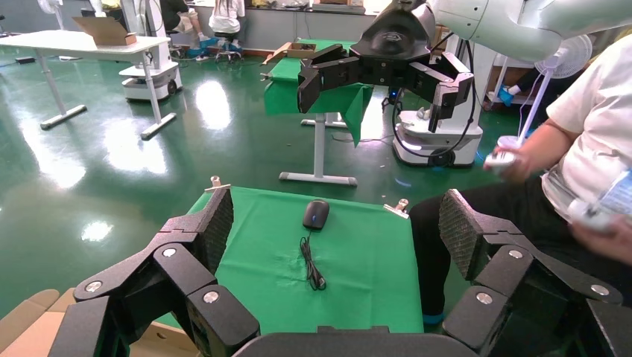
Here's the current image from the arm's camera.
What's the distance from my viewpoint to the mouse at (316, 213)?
That's 34.1 in.
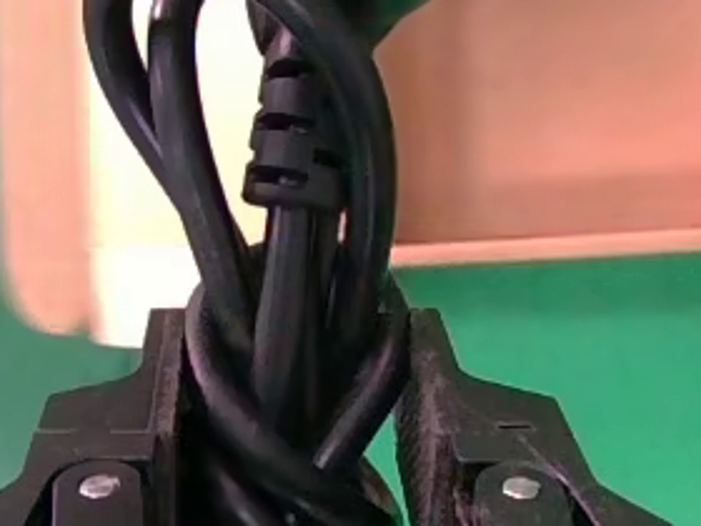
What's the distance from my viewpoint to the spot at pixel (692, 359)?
That's 16.1 in.
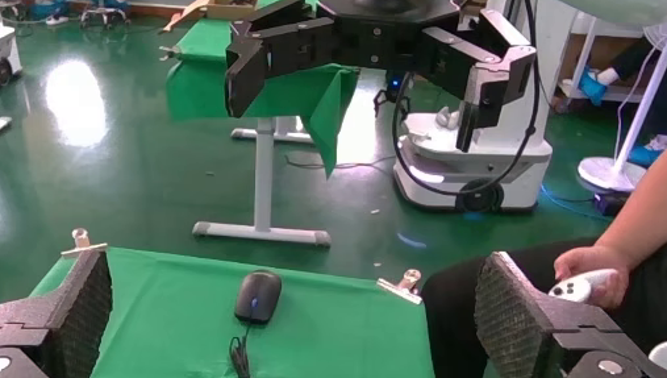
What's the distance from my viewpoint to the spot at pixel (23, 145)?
That's 103.2 in.
